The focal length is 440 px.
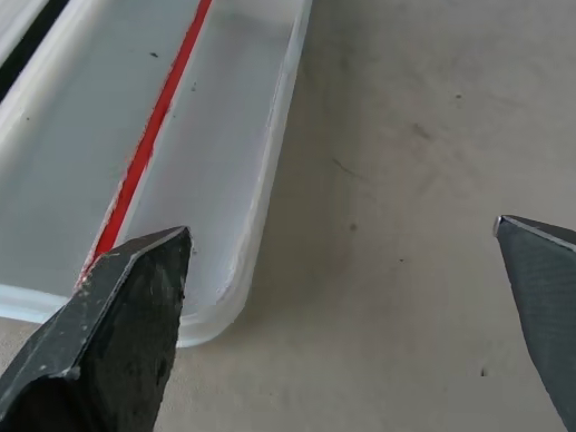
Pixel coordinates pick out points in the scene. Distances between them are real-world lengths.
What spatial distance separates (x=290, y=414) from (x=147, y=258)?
0.06m

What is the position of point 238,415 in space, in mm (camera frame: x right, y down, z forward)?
(-12, 47, 104)

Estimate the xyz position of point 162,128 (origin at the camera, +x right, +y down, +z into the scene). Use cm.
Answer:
(-4.1, -2.8, 14.3)

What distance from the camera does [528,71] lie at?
0.606ft

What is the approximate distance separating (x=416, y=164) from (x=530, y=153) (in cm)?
4.8

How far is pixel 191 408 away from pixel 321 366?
1.30 inches

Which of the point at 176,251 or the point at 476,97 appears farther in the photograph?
the point at 476,97

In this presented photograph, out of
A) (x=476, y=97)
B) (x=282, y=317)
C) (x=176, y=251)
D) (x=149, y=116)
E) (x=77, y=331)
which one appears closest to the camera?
(x=77, y=331)

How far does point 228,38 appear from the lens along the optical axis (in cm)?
16.8

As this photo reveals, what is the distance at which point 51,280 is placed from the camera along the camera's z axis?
0.367ft

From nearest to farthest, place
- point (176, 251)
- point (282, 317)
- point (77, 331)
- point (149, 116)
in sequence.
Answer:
point (77, 331) < point (176, 251) < point (282, 317) < point (149, 116)

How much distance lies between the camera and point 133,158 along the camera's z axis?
0.447 ft

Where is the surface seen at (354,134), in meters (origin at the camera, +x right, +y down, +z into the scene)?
(0.024, -0.029, 0.154)

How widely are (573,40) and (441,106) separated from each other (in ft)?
0.30

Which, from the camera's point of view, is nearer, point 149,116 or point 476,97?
point 149,116

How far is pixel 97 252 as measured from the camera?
119 millimetres

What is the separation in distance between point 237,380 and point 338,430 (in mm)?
27

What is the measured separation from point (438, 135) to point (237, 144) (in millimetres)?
73

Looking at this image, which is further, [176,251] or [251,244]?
[251,244]

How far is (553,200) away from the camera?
150mm

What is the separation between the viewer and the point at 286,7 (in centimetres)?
17.7

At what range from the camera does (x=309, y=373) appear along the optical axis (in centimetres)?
11.1

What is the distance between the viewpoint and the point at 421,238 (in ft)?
0.44
